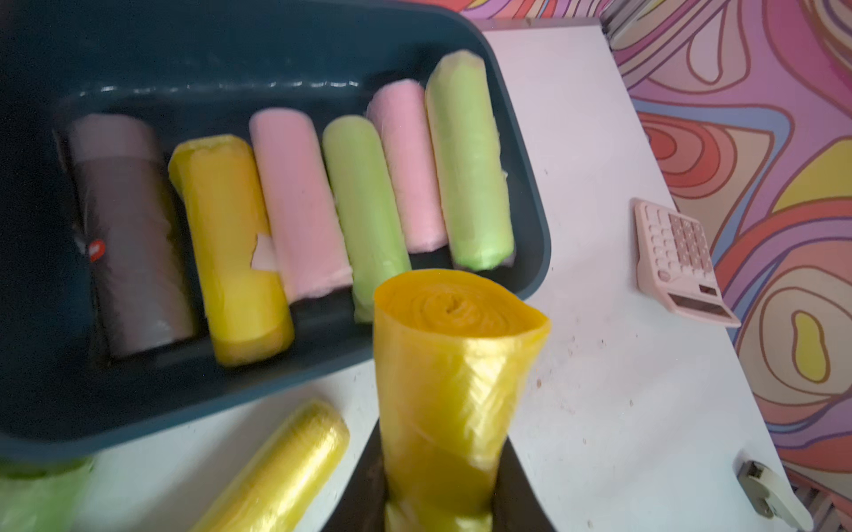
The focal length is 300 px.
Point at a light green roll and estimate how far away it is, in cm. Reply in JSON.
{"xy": [466, 139], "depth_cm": 22.4}
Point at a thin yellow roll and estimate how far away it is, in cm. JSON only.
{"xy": [267, 497], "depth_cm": 17.9}
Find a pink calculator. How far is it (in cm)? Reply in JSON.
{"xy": [676, 274], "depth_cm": 36.2}
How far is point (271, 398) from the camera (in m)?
0.227
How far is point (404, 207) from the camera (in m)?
0.249
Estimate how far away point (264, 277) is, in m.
0.201
